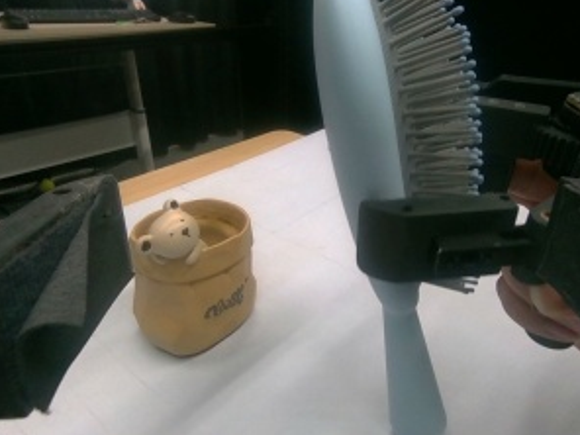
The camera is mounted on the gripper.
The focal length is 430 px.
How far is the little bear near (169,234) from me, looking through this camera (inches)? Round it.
9 inches.
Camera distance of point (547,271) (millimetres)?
104 millimetres.
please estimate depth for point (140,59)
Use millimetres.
1959 millimetres.
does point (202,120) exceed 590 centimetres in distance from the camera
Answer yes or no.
No.
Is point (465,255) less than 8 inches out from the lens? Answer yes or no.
Yes.
